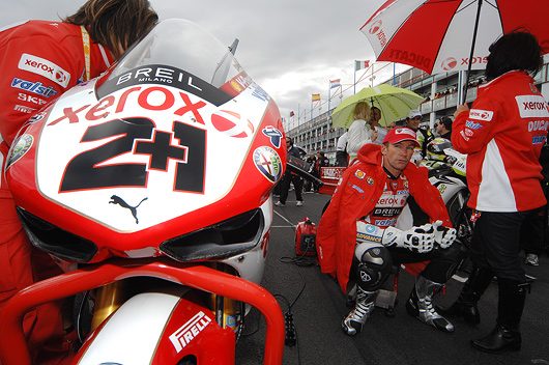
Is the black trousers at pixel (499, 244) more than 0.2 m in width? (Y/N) Y
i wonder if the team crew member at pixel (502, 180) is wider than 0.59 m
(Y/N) N
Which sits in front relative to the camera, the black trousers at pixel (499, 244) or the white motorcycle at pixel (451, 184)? the black trousers
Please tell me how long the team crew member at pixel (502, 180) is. around 1.62 m
